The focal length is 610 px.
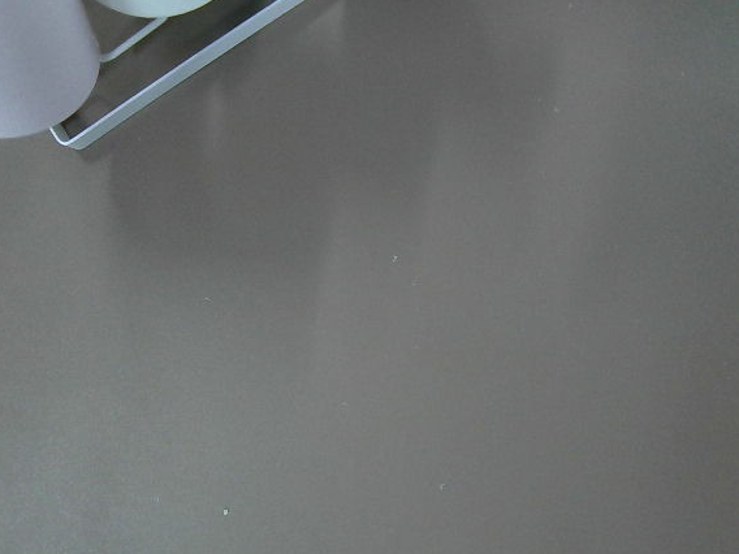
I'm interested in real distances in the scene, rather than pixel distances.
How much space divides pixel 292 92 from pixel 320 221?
69 mm

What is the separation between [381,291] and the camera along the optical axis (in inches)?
12.65

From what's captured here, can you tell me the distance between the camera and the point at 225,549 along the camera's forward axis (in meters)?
0.33

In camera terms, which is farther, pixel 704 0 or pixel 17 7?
pixel 704 0

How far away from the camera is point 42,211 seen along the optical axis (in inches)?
12.94

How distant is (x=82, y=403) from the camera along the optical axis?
1.083 ft

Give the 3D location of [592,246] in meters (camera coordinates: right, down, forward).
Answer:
(0.115, -0.016, 0.316)

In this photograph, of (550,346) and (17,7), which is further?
(550,346)

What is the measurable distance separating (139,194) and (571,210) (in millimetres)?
229

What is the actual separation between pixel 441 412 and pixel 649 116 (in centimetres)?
18.7

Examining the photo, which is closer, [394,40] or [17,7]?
[17,7]

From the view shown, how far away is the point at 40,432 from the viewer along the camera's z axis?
332 millimetres

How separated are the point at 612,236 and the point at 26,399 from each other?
1.078ft

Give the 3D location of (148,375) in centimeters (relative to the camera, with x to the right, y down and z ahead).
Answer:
(-12.1, 5.4, 32.8)

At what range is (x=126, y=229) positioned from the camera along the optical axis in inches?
12.87

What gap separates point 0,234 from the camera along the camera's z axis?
0.33m

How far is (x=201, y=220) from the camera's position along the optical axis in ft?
1.07

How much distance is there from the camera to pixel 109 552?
0.33 m

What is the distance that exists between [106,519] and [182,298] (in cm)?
13.2

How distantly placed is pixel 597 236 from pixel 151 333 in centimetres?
24.3

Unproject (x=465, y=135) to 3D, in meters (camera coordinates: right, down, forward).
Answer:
(0.050, -0.073, 0.317)
